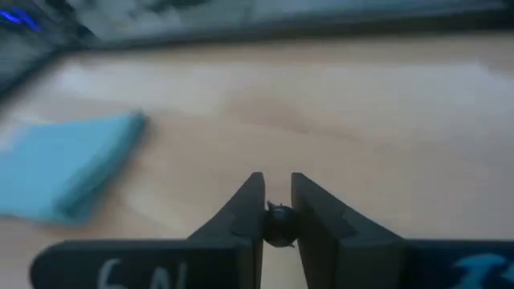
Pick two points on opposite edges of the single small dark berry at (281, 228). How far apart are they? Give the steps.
True span ~ 1.4 cm
Edges: (278, 247), (286, 206)
Span in pixels = sqrt((286 - 278)**2 + (247 - 206)**2) = 42 px
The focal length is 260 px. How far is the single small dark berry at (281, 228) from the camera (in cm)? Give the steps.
Distance from the camera = focal length * true span / span in pixels = 260 * 1.4 / 42 = 8.7 cm
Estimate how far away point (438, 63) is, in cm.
16.8
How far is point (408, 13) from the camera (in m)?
0.20
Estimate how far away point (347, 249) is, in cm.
5.5
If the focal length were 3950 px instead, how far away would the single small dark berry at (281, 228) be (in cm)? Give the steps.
Distance from the camera = focal length * true span / span in pixels = 3950 * 1.4 / 42 = 131.7 cm
